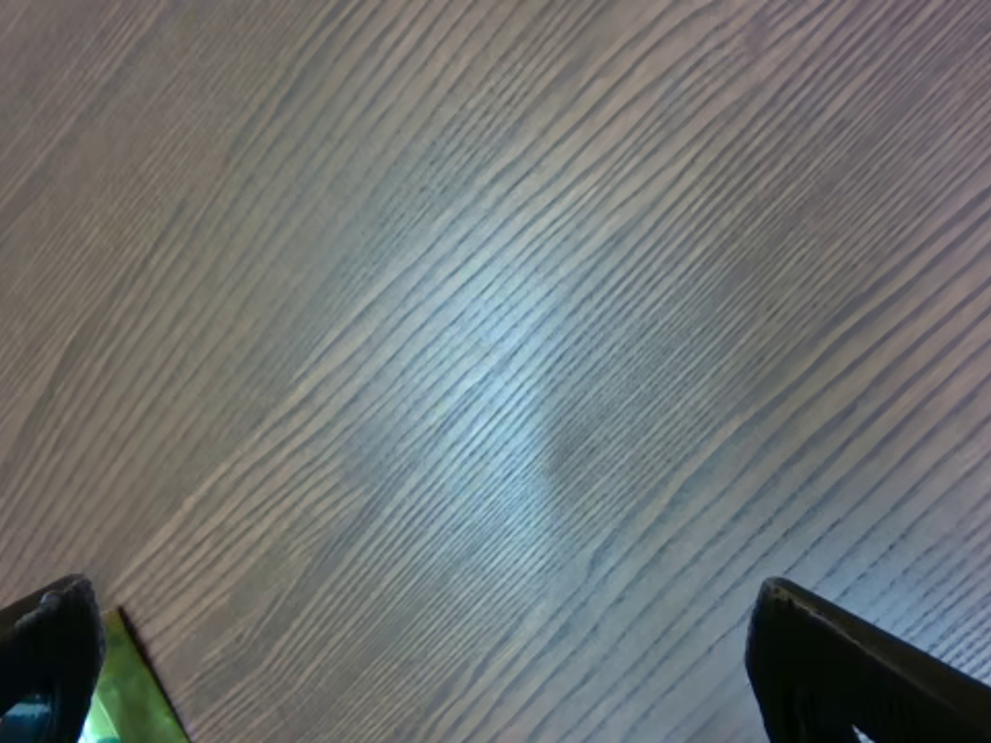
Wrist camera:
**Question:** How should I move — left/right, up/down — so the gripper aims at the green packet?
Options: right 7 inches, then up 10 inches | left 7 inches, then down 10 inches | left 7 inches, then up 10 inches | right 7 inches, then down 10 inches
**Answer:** left 7 inches, then down 10 inches

